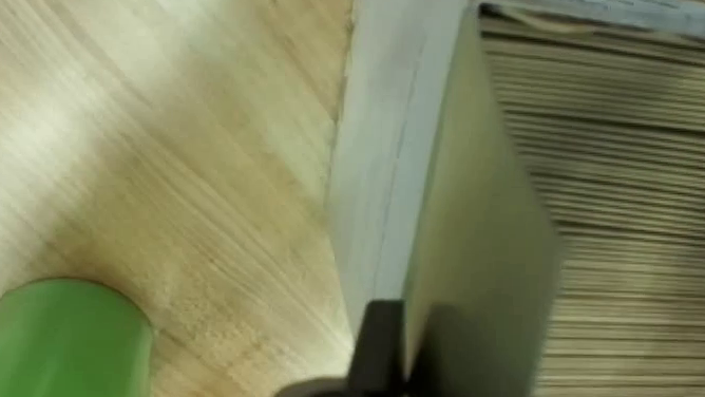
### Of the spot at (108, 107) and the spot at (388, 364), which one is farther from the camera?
The spot at (108, 107).

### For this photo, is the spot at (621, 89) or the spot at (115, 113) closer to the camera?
The spot at (621, 89).

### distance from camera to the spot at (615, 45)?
160mm.

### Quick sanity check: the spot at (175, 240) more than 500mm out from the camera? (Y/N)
N.

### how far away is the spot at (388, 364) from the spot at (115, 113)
209mm.

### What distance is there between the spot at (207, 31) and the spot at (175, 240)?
86mm.

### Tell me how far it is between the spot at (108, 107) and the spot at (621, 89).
204mm.

